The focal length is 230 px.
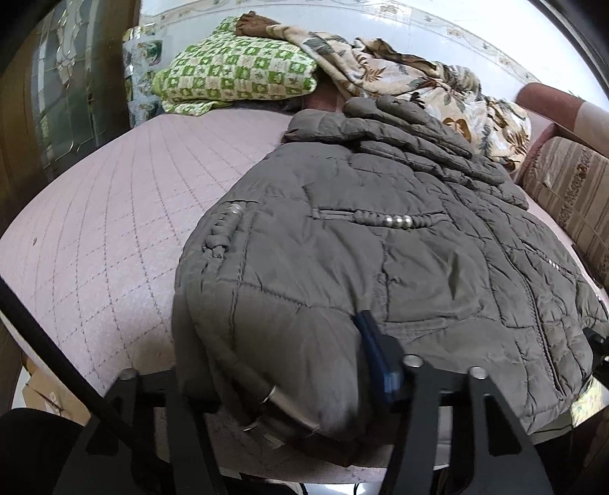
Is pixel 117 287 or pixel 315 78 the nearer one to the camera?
pixel 117 287

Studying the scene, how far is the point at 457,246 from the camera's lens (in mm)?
158

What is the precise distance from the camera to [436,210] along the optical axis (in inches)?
7.70

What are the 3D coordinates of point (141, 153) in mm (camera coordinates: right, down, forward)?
(-301, -187, 330)

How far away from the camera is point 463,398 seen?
0.176 ft

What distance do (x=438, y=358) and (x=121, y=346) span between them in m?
0.176

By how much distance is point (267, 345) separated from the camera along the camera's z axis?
85 millimetres

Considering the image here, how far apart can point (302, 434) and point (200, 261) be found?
0.092 meters

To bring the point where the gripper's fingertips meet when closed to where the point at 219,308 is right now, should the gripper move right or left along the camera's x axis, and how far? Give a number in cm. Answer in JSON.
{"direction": "left", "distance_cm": 3.4}

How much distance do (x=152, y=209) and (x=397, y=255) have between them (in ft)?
0.730

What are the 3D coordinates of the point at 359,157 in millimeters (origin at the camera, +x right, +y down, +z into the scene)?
(70, -121, 272)

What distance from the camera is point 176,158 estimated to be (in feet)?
0.999

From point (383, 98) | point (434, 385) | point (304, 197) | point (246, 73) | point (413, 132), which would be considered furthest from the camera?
point (246, 73)

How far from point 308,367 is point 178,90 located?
778mm

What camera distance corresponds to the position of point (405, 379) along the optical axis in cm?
6.7

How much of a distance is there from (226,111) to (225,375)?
0.694 metres

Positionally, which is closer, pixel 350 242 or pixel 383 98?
pixel 350 242

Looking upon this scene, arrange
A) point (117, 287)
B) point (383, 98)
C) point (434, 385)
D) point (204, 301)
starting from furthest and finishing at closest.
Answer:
point (383, 98) > point (117, 287) > point (204, 301) > point (434, 385)

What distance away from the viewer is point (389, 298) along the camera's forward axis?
0.395ft

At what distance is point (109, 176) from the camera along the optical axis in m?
0.256

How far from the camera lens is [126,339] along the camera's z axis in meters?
0.106

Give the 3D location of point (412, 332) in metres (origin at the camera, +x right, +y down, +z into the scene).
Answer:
(0.055, 0.040, 0.105)

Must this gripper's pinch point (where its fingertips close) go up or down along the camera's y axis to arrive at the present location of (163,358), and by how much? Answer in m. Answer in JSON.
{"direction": "down", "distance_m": 0.024}

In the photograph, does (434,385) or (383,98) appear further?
(383,98)

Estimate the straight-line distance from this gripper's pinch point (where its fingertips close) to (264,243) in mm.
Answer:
46

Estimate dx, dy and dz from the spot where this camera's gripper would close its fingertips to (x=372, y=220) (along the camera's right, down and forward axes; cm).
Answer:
(5.3, -6.0, 4.1)

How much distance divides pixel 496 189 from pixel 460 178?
0.096 m
